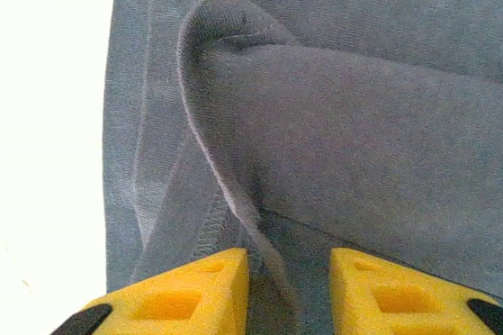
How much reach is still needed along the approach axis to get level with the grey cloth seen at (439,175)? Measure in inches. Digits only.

0.5

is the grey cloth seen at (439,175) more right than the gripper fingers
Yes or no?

yes

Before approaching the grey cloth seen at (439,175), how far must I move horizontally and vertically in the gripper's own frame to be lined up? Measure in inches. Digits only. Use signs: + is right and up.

(1.6, 0.8)

